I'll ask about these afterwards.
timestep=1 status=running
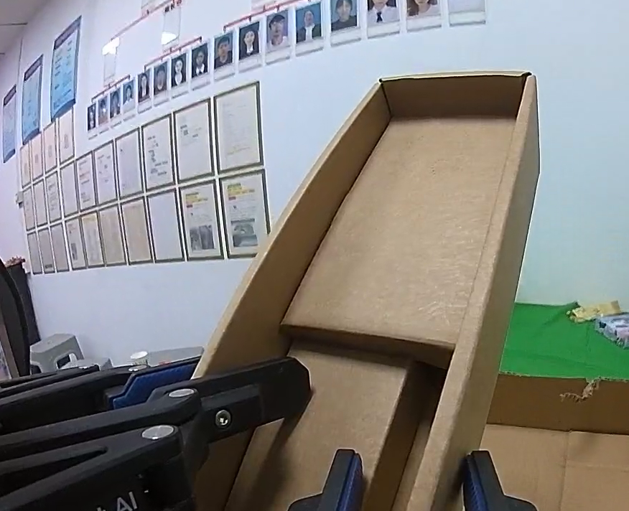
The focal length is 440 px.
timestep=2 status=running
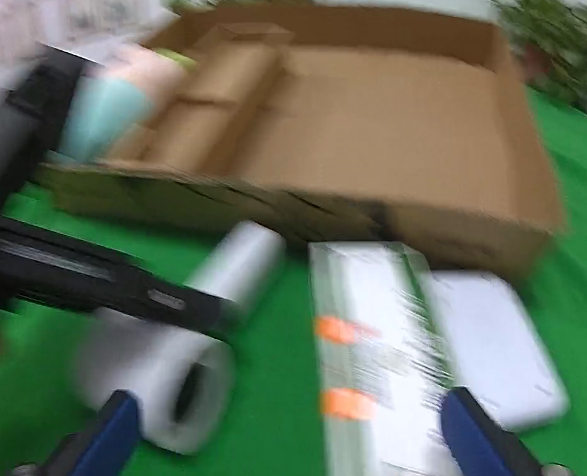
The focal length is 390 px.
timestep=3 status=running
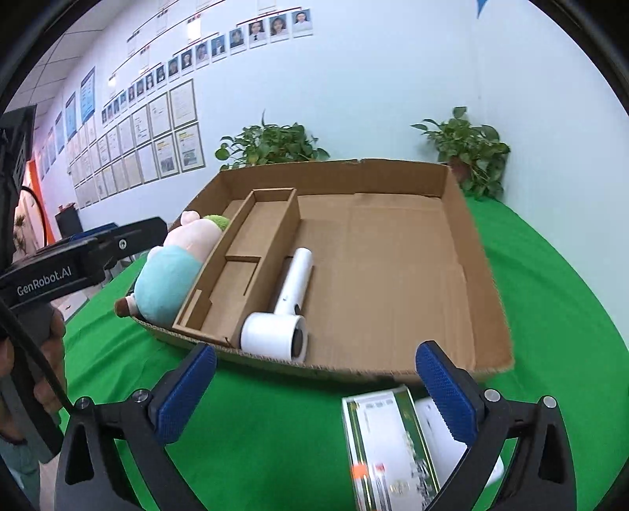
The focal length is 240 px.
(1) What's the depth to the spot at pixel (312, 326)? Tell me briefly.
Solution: 1 foot.
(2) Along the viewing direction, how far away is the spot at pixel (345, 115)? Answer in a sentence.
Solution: It's roughly 4 feet from the lens.
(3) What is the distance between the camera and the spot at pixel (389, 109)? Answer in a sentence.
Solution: I'd say 3 feet.
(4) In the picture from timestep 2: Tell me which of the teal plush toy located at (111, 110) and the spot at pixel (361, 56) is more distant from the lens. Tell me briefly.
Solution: The spot at pixel (361, 56), I'd say.
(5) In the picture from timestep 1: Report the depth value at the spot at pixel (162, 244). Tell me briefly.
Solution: About 7 feet from the camera.
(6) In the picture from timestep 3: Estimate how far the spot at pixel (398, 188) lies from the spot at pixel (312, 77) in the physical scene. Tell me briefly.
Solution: 4 feet or so.
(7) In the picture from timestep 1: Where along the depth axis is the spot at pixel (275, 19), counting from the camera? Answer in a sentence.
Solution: I'd estimate 5 feet.
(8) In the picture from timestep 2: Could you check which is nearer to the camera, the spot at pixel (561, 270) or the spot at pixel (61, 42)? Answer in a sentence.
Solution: That would be the spot at pixel (561, 270).
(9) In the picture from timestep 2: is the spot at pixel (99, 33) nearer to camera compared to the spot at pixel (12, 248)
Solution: Nope
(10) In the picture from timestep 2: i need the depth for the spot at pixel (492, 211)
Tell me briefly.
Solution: Looks like 1 foot.
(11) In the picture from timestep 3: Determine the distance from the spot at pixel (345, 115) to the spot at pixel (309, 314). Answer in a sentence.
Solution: I get 4 feet.
